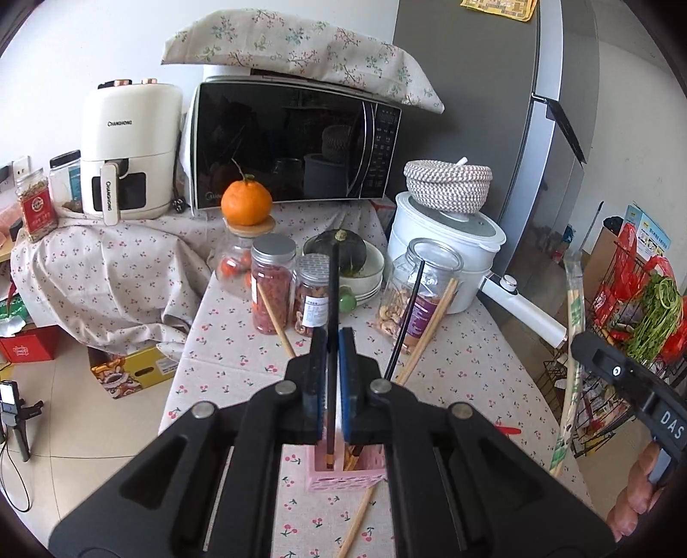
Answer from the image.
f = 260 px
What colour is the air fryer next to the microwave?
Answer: The air fryer is mostly white.
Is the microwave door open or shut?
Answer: Shut
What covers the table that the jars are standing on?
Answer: A floral-patterned tablecloth
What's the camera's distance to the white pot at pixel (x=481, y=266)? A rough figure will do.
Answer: 41 centimeters
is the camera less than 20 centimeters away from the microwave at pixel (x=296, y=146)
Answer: No
